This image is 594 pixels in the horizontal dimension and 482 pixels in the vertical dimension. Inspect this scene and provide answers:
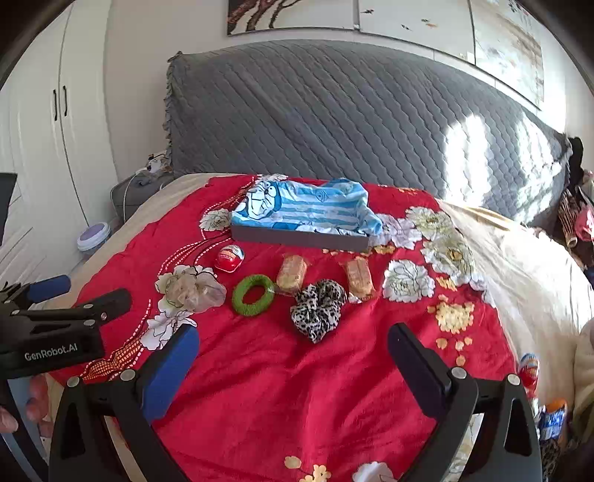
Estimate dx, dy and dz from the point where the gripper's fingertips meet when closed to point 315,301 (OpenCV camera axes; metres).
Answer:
(0.028, 0.019, 0.175)

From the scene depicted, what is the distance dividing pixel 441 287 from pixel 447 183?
530mm

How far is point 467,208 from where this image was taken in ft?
2.036

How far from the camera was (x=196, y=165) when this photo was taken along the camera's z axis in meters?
0.838

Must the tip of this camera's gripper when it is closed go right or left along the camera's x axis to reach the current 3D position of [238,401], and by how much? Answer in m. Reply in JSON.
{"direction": "left", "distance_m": 0.065}

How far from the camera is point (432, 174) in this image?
660 millimetres

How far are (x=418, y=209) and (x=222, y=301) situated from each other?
0.536 meters

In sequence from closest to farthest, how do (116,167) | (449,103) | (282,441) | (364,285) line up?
1. (282,441)
2. (364,285)
3. (449,103)
4. (116,167)

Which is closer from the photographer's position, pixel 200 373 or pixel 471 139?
pixel 200 373

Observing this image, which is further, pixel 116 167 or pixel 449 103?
pixel 116 167

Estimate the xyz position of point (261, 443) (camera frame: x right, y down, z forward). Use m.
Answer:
(-0.035, 0.199, 0.189)

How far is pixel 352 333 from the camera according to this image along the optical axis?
295mm

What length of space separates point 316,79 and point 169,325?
2.782ft

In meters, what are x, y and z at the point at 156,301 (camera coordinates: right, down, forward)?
(-0.236, 0.071, 0.340)

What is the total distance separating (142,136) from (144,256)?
151.5 cm

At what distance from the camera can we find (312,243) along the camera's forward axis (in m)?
0.452

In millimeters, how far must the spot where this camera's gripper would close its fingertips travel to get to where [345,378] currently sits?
173

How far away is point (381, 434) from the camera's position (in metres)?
0.189

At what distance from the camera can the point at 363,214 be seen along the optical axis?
0.473 metres

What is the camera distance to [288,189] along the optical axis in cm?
61.2

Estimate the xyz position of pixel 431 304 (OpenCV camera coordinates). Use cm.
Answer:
(21.8, 6.9, 31.1)

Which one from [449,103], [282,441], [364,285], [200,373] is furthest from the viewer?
[449,103]

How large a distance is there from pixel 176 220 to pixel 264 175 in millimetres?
345

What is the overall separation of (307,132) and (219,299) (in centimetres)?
68.9

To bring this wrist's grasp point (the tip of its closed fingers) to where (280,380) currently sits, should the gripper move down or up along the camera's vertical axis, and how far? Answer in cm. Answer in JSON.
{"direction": "down", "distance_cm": 10.9}

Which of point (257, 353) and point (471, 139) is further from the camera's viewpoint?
point (471, 139)

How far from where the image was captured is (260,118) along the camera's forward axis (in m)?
0.744
